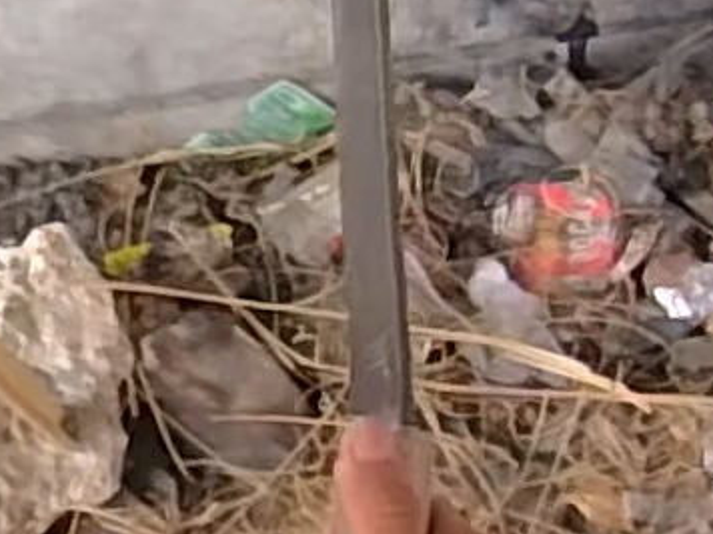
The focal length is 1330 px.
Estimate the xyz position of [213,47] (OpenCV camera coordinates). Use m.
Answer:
(-0.110, -0.168, 1.018)

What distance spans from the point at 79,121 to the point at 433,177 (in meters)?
0.281

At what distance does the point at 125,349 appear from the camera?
2.919 ft

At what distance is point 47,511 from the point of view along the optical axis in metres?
0.858

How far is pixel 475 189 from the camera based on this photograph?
104.1cm

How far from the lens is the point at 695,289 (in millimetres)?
1023

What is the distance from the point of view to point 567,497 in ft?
3.044

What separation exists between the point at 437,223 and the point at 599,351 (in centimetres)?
16.2

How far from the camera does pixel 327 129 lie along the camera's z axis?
1105 mm

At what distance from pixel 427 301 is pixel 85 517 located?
0.288m

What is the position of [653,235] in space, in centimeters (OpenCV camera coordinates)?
(23.1, -2.5, 104.2)

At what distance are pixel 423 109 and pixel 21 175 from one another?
323 mm

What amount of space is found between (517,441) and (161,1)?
0.408 metres

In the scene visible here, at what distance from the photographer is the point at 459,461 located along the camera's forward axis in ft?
3.051

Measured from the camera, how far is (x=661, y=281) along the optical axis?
103.5 cm

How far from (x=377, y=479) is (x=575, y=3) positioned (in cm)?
71.7

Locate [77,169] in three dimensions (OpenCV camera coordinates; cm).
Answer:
(-22.3, -7.8, 105.6)

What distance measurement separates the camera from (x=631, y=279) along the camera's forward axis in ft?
3.423
